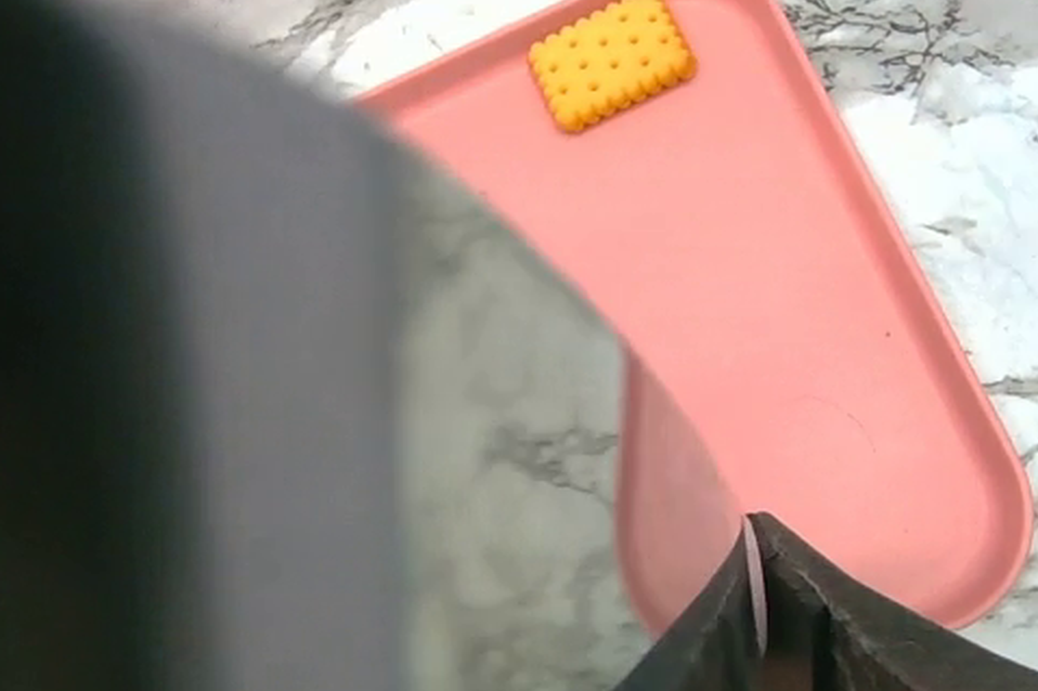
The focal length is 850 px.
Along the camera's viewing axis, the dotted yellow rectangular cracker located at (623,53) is 27 cm out.
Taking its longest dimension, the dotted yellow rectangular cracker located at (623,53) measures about 5 cm.
